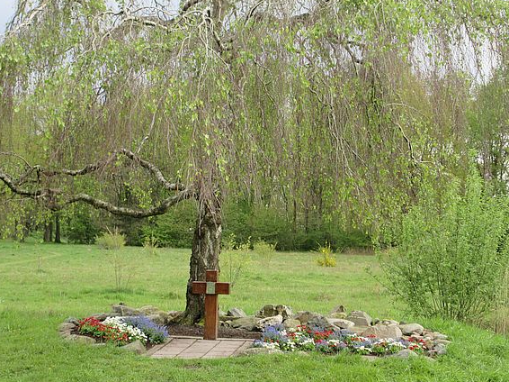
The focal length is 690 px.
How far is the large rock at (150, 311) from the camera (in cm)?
987.5
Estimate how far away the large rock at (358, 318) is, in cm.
901.6
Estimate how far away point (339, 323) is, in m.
8.633
